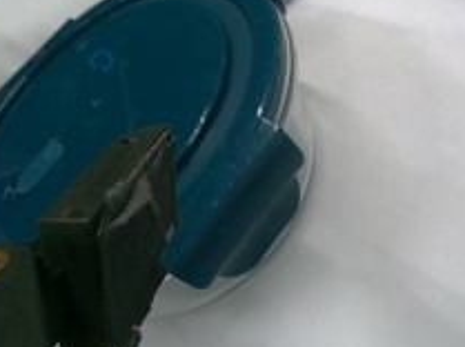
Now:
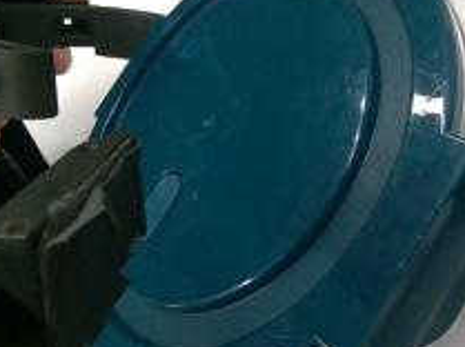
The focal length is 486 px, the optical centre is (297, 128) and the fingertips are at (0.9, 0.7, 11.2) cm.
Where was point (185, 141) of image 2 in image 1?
[74, 115]
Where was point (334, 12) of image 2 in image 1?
[207, 32]
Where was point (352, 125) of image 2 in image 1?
[201, 111]
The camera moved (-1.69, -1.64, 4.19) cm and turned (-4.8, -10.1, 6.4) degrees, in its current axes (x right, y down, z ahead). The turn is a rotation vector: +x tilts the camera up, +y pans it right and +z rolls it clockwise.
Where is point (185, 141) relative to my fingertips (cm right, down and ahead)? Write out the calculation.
Same point in image 1: (74, 115)
Lens distortion: small
With the camera's turn undone = (74, 115) rotated by (4.8, 10.1, -6.4) degrees = (168, 95)
Parallax in y = 95 − 141 = -46 px
Pixels from centre = 95 − 128 = -33 px
Depth = (focal length × move down − pixels from centre × move ahead) / parallax = (486 × (-1.64) − (-33) × 4.19) / (-46) = (-797.04 − (-138.27)) / (-46) = -658.77 / (-46) = 14.3 cm
Right of the camera = (x − centre x) × depth / focal length = (185 − 297) × 14.3 / 486 = -3.3 cm
Down from the camera = (y − centre y) × depth / focal length = (141 − 128) × 14.3 / 486 = 0.4 cm
From the fingertips = (right, down, depth) − fingertips = (-3.3, 0.4, 14.3) − (0.9, 0.7, 11.2) = (-4.2, -0.3, 3.1) cm
Is that point where the fingertips would close? no
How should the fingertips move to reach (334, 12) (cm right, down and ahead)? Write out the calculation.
Same point in image 1: (207, 32)
Lens distortion: small
With the camera's turn undone = (207, 32) rotated by (4.8, 10.1, -6.4) degrees = (280, -3)
Parallax in x = 280 − 334 = -54 px
Pixels from centre = 280 − 297 = -17 px
Depth = (focal length × move right − pixels from centre × move ahead) / parallax = (486 × (-1.69) − (-17) × 4.19) / (-54) = (-821.34 − (-71.23)) / (-54) = -750.11 / (-54) = 13.9 cm
Right of the camera = (x − centre x) × depth / focal length = (334 − 297) × 13.9 / 486 = 1.1 cm
Down from the camera = (y − centre y) × depth / focal length = (12 − 128) × 13.9 / 486 = -3.3 cm
From the fingertips = (right, down, depth) − fingertips = (1.1, -3.3, 13.9) − (0.9, 0.7, 11.2) = (0.2, -4.0, 2.7) cm
Is that point where the fingertips would close? no
